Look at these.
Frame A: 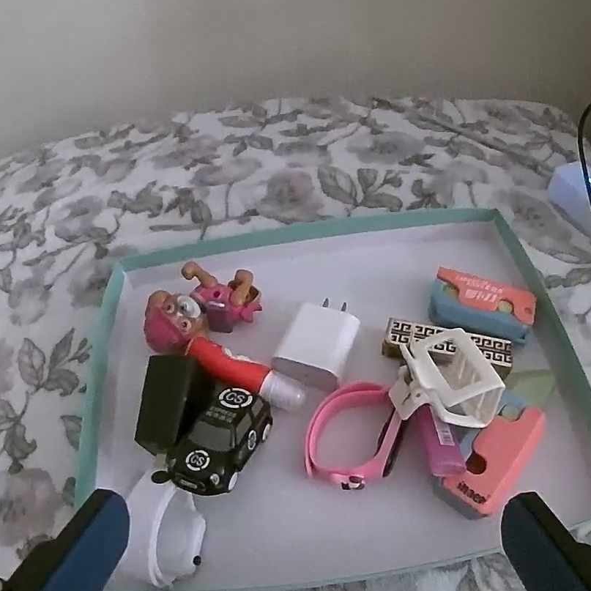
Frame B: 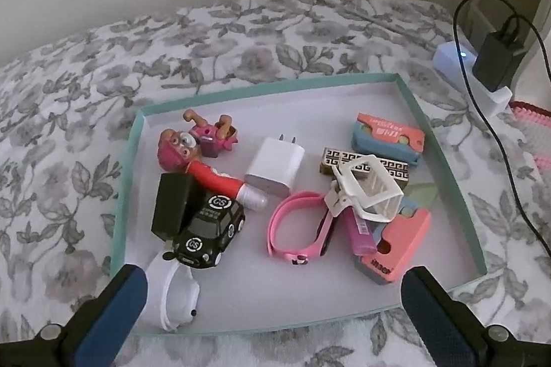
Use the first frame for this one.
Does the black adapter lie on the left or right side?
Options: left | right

left

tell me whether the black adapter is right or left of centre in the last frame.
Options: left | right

left

